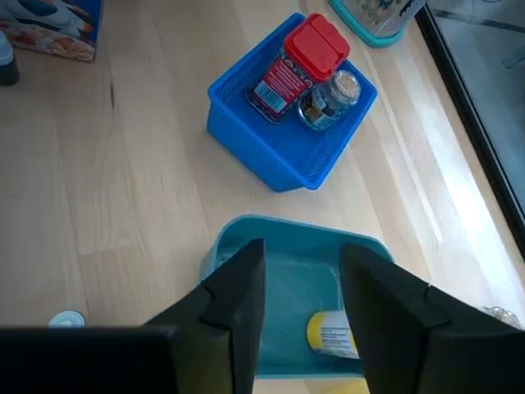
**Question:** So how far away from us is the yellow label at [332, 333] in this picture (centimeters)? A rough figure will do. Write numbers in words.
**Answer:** Twenty-seven centimetres

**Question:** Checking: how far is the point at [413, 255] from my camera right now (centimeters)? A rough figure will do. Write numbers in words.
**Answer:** Thirty-eight centimetres

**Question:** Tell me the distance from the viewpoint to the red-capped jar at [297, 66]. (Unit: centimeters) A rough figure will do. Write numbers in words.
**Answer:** Twenty-nine centimetres

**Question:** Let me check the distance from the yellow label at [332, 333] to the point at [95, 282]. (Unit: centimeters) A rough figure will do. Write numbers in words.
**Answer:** Seventeen centimetres

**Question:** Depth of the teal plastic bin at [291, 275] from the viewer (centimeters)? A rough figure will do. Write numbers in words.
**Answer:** Thirty-one centimetres

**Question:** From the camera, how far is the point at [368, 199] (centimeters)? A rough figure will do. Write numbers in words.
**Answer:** Thirty-eight centimetres

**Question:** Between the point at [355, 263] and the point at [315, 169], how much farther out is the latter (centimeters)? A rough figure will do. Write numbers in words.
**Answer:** Twenty-two centimetres

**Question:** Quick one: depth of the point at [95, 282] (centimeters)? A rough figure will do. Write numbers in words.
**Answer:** Twenty-four centimetres

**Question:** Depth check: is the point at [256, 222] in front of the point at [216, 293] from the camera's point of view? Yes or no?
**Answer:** No

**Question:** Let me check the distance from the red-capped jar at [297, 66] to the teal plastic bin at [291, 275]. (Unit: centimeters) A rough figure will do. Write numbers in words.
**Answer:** Seventeen centimetres

